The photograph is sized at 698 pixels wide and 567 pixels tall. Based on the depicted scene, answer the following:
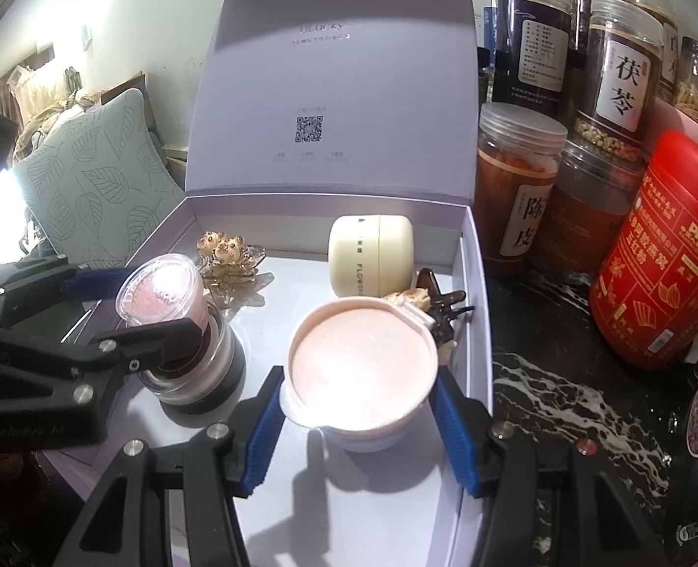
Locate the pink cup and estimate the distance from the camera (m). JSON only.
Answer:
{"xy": [361, 371], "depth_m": 0.109}

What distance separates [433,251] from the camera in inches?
8.15

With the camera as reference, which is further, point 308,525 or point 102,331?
point 102,331

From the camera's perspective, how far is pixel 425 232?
0.649 ft

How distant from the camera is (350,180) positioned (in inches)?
7.43

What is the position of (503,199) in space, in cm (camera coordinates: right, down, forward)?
(9.7, -5.4, 16.8)

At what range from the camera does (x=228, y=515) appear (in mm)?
46

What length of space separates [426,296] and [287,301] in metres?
0.106

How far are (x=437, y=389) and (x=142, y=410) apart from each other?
0.183m

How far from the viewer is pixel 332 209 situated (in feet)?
0.662

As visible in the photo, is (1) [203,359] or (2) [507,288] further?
(2) [507,288]

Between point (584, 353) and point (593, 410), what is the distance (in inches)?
1.70

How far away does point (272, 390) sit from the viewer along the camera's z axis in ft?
0.323

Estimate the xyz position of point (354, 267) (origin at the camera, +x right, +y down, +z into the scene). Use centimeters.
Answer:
(0.3, -0.9, 16.4)

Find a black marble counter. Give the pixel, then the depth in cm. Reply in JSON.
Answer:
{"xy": [548, 395], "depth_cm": 14.4}

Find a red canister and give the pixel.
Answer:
(671,258)

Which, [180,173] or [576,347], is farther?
[180,173]

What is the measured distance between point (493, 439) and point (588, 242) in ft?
0.598

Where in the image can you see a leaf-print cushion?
(91,183)

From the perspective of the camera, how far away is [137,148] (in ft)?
2.035

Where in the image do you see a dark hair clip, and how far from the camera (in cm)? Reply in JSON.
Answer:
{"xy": [439, 307], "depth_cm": 13.6}

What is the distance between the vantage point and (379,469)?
0.129 metres
